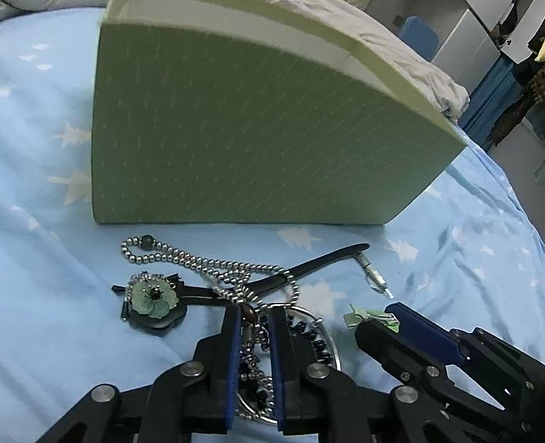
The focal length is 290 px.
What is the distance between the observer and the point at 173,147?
0.115m

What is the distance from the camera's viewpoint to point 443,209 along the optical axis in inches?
13.34

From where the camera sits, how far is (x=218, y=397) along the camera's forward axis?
0.067 m

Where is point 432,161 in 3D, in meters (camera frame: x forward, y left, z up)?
(0.186, -0.117, 0.045)

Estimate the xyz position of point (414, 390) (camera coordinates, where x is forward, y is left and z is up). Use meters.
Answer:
(0.065, -0.042, -0.047)

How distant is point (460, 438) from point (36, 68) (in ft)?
1.298

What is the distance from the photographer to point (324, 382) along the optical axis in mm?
71

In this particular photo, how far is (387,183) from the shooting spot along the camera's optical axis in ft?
0.629

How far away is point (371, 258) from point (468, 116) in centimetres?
254.3

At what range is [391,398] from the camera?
0.211 feet

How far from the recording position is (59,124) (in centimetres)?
16.4

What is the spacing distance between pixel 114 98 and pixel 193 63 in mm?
31

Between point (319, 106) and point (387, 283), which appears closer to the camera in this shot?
point (319, 106)

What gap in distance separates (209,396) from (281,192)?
0.119 meters

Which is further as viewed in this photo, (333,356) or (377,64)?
(377,64)

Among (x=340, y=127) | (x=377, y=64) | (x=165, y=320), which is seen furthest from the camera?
(x=377, y=64)

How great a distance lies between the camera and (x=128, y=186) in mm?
122

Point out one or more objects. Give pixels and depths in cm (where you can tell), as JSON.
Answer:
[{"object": "green flower brooch", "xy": [155, 299], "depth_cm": 11.7}, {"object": "metal ring", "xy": [330, 342]}, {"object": "silver bead chain", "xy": [210, 261]}]
